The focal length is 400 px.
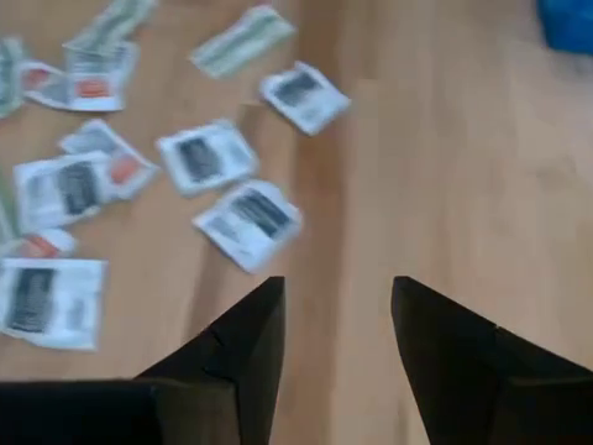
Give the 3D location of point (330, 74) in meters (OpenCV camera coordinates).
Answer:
(0.028, -0.120, 0.324)

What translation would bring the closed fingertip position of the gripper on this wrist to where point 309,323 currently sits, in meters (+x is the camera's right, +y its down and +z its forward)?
(-0.005, 0.042, 0.130)

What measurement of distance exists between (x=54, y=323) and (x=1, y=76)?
18.6 centimetres

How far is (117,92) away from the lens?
292 millimetres

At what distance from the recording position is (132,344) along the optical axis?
224mm

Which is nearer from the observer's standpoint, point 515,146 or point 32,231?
point 32,231

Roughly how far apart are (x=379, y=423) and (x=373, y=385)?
0.065ft

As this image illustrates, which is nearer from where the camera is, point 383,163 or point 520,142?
point 383,163

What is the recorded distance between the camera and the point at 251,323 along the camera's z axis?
0.076 meters

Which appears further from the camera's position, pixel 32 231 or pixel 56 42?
pixel 56 42

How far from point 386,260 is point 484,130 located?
0.147 m

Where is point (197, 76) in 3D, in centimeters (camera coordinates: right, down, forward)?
(-7.6, -11.3, 30.8)

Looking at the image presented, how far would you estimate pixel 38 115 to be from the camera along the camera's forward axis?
0.277 meters

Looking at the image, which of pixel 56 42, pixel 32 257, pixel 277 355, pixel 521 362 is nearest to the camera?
pixel 521 362

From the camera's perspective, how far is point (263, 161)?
28.2cm

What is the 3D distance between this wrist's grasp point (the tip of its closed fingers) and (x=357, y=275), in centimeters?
14.9

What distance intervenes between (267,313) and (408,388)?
0.594 feet

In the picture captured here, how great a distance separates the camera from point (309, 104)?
30.6cm

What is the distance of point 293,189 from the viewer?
0.275m

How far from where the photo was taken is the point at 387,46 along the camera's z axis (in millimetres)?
346

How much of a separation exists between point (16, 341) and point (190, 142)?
156 millimetres

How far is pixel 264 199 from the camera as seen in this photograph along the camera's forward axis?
0.879 ft

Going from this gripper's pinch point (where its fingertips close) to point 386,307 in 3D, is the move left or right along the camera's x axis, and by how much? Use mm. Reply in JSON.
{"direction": "right", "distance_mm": 43}

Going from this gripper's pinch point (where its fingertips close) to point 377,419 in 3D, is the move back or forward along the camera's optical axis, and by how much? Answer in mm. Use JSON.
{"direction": "forward", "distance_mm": 111}

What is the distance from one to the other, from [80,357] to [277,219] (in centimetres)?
13.7

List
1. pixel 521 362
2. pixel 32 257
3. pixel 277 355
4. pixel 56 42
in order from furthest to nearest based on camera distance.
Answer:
pixel 56 42 → pixel 32 257 → pixel 277 355 → pixel 521 362

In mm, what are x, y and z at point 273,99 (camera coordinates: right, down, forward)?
(-17, -93, 304)
